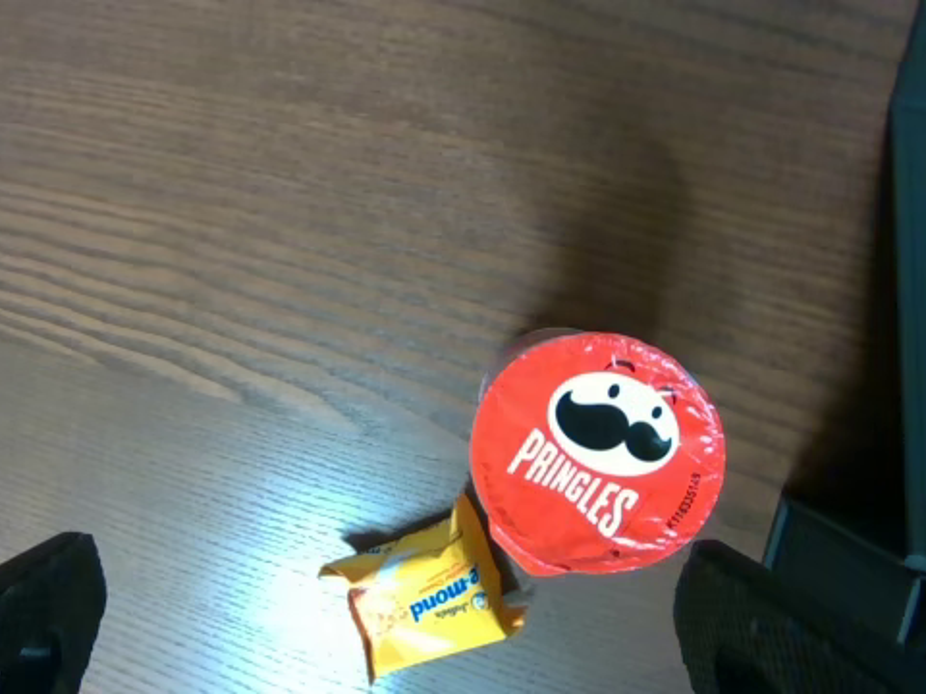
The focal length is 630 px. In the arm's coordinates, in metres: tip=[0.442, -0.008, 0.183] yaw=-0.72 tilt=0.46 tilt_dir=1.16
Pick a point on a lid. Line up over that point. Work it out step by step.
Lid: at (597, 440)
Spot straight below the gripper: (445, 416)
Offset right in the image: about 0.049 m
Offset up in the image: about 0.006 m (measured in the arm's xy plane; from this camera angle, the point appears below the landing spot)
Image right, in the arm's axes = (cos(yaw), sin(yaw)) = (cos(-0.72), sin(-0.72)) = (0.752, -0.659)
Image up, in the arm's axes = (-sin(yaw), cos(yaw)) = (0.659, 0.752)
Move = offset right * image right + offset up * image up = 0.049 * (0.752, -0.659) + 0.006 * (0.659, 0.752) = (0.041, -0.028) m
Goal = tip + move = (0.442, -0.008) + (0.041, -0.028) = (0.483, -0.036) m
Distance to move = sqrt(0.041^2 + (-0.028)^2) = 0.050 m
Lined up already (within 0.02 m)? 0.050 >= 0.02, so no
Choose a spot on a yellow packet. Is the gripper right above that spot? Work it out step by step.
Yellow packet: at (429, 610)
Spot straight below the gripper: (445, 416)
Offset right in the image: about -0.004 m
Offset up in the image: about -0.079 m
Image right, in the arm's axes = (cos(yaw), sin(yaw)) = (cos(-0.72), sin(-0.72)) = (0.752, -0.659)
Image up, in the arm's axes = (-sin(yaw), cos(yaw)) = (0.659, 0.752)
Move = offset right * image right + offset up * image up = -0.004 * (0.752, -0.659) + (-0.079) * (0.659, 0.752) = (-0.055, -0.057) m
Goal = tip + move = (0.442, -0.008) + (-0.055, -0.057) = (0.387, -0.065) m
Distance to move = sqrt((-0.055)^2 + (-0.057)^2) = 0.079 m
Lined up (within 0.02 m)? 0.079 >= 0.02, so no
